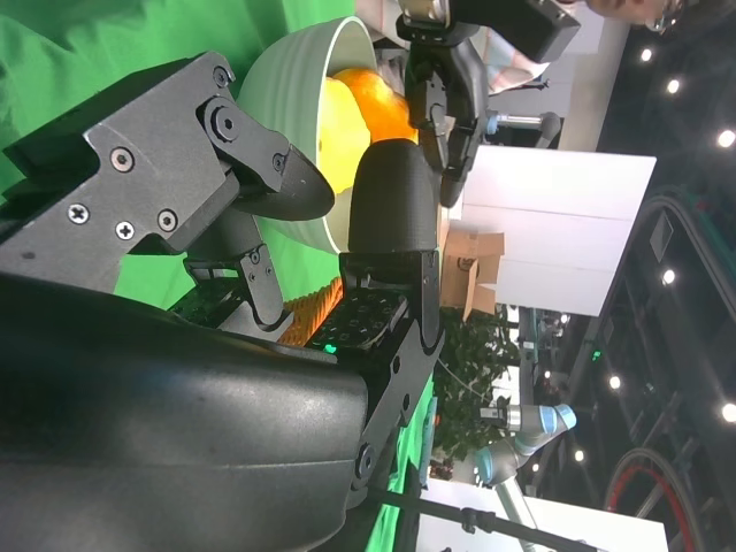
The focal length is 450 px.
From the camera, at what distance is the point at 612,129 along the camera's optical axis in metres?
4.741

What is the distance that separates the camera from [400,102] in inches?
17.72

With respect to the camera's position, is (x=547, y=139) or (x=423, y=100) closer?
(x=423, y=100)

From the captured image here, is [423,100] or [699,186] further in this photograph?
[699,186]

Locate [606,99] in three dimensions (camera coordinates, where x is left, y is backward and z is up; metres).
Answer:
(-2.404, -4.588, 1.815)

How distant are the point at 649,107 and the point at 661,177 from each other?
81.9cm

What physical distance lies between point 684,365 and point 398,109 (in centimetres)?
423.5

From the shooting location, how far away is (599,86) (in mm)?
4540

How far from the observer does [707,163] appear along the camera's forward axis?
12.393 ft

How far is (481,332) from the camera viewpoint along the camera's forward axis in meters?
4.295

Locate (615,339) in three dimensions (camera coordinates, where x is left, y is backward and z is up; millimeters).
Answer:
(-2585, -4757, -695)

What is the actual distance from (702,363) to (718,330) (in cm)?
31.4

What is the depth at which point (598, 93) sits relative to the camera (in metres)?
4.569

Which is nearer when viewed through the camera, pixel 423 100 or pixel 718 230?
pixel 423 100

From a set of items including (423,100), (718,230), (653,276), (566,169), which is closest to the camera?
(423,100)

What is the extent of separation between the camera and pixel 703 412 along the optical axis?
340.6 cm

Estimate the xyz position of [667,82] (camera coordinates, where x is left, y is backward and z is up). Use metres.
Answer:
(-2.924, -4.413, 1.922)

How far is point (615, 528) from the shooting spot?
1.704m

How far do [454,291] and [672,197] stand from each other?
115.88 inches

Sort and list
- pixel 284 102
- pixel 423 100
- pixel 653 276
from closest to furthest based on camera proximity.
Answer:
pixel 284 102 < pixel 423 100 < pixel 653 276

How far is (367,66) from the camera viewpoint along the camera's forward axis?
44.7 cm

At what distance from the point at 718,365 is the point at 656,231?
1529mm

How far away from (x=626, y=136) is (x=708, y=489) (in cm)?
342.7
